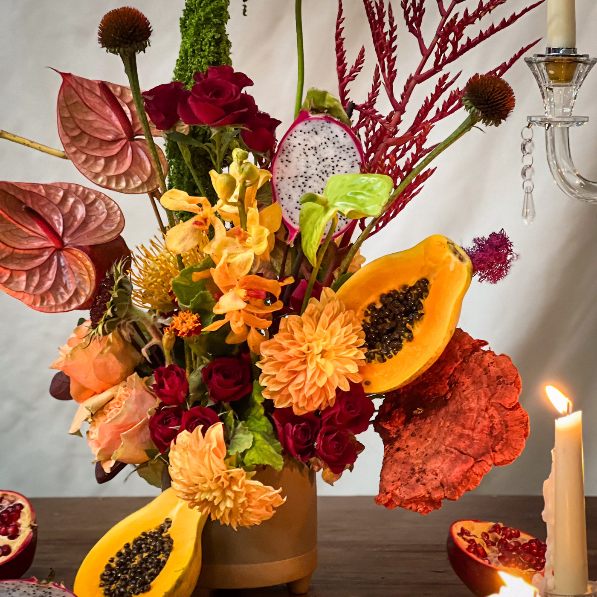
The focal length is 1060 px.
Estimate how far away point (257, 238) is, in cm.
84.7
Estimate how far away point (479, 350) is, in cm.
93.2
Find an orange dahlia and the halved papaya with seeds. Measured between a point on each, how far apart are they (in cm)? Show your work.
Orange dahlia: pixel (312, 356), depth ≈ 87.9 cm
Halved papaya with seeds: pixel (407, 308), depth ≈ 92.9 cm
Offset in the image plane ≈ 9.3 cm
Depth offset = 92.9 − 87.9 = 5.0 cm
Straight-line distance = √(offset in the image plane² + depth offset²) = √(9.3² + 5.0²) = 10.6 cm
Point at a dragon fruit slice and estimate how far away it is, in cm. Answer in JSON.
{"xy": [312, 163], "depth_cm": 91.8}
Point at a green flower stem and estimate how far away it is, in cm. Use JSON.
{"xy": [144, 121], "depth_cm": 94.0}
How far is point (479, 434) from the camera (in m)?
0.90
